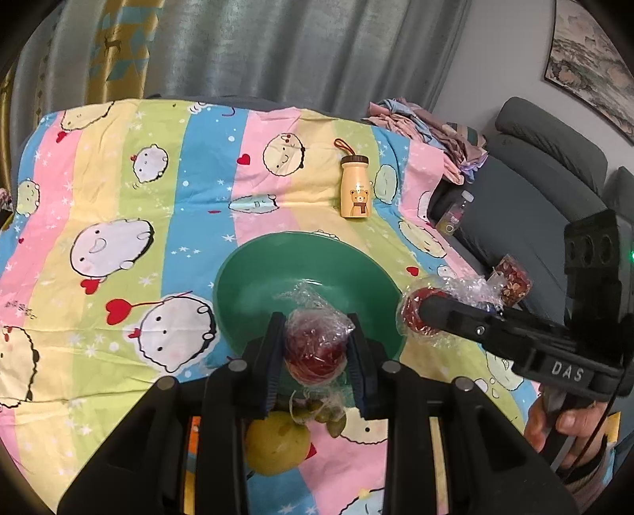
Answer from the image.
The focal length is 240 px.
Query: Checking: how far is the spot at pixel [296, 264] from my camera right now? Measure in mm. Digits only.
Result: 331
Query: From the camera, how far is the spot at pixel [140, 267]? Measure in mm. Digits only.
Result: 283
Query: Quick one: depth of the spot at pixel [221, 432]? Measure in mm. Digits only.
Result: 47
Query: depth of the spot at pixel [250, 205]
Measure in mm. Digits only.
Result: 491
Query: Range to the spot at pixel [262, 453]? Measure in mm. Digits only.
Result: 143
Query: Based on this photo, what's the distance between the spot at pixel [221, 432] and the spot at pixel [468, 101]? Measure in mm. Digits only.
Result: 1478
Query: Which sits in front relative to the camera, the spot at pixel [468, 101] or the spot at pixel [257, 349]?
Result: spot at pixel [257, 349]
